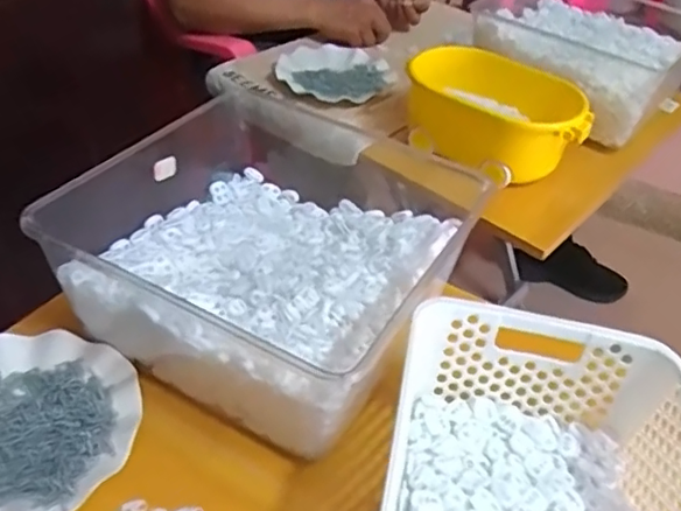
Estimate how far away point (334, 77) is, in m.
1.057
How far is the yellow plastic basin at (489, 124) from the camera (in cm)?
89.4
